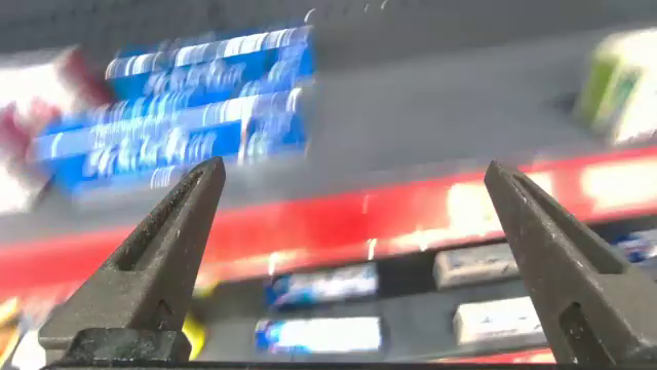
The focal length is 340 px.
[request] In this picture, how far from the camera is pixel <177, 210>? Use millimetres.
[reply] Pixel <177, 210> appears at a camera distance of 93 millimetres.
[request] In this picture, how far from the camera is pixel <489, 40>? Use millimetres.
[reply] Pixel <489, 40> appears at a camera distance of 339 millimetres.
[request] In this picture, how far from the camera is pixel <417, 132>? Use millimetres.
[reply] Pixel <417, 132> appears at a camera distance of 253 millimetres.
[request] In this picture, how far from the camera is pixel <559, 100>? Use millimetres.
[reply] Pixel <559, 100> appears at a camera distance of 257 millimetres.
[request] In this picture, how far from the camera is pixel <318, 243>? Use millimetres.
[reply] Pixel <318, 243> appears at a camera distance of 225 millimetres.
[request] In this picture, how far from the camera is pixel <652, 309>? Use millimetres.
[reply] Pixel <652, 309> appears at a camera distance of 63 millimetres.
